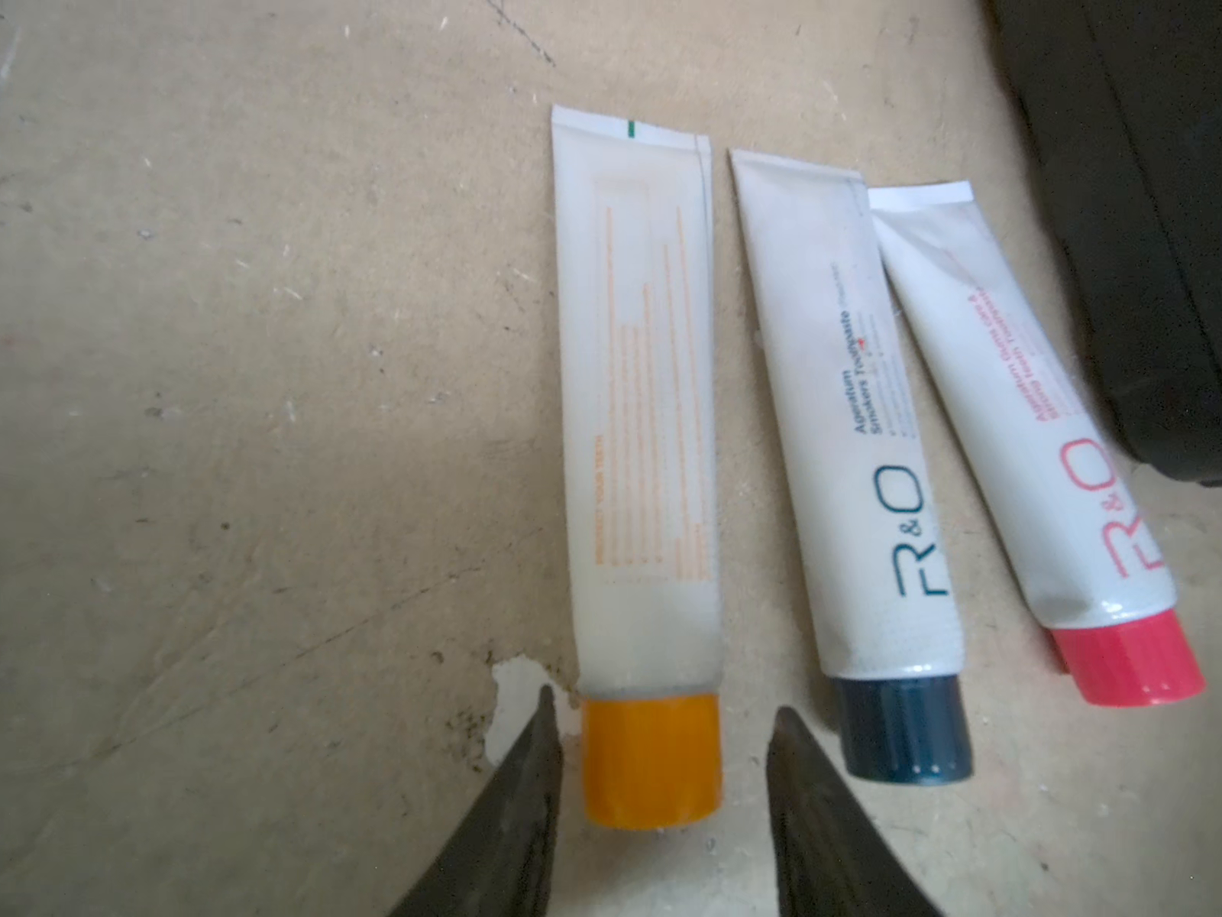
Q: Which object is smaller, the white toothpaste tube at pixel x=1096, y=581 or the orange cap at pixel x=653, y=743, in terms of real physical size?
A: the orange cap
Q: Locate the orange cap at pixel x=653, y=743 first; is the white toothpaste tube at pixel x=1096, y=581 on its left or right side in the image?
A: right
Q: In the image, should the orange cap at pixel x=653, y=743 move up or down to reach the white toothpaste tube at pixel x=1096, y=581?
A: up
